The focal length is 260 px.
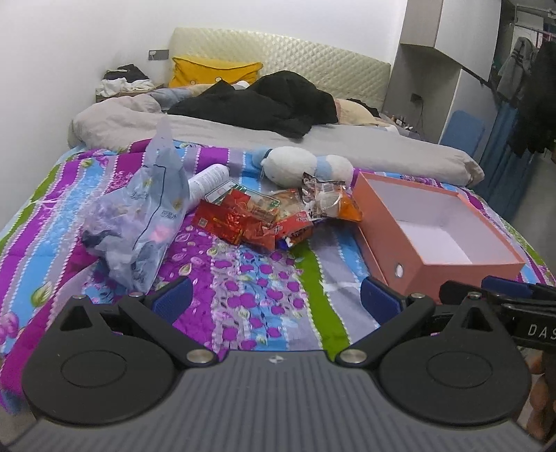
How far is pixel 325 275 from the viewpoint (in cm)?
43.2

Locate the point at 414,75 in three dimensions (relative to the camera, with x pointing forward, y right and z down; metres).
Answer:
(1.905, 1.265, -1.326)

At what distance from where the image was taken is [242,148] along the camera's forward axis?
720mm

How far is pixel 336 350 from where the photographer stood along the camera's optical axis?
31.0 cm

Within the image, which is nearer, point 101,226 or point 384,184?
point 101,226

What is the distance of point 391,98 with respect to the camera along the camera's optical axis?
2.02 metres

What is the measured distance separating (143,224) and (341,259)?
36.5 centimetres

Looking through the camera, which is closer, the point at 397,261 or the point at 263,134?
the point at 397,261

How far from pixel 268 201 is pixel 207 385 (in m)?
0.51

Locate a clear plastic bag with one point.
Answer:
[139, 216]

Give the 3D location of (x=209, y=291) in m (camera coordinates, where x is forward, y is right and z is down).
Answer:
(0.358, -0.099, 0.105)

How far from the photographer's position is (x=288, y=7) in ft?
5.07

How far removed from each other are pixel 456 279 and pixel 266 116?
78.5cm

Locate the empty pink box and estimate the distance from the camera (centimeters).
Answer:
(438, 229), 64.2 centimeters

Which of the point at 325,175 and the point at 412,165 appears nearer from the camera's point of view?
the point at 325,175

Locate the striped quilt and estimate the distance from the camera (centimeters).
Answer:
(264, 299), 36.5 centimeters

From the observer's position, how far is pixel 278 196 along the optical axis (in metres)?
0.58

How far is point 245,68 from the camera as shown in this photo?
5.396 ft

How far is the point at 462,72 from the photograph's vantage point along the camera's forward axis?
1.48 meters

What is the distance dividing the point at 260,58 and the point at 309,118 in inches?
42.44
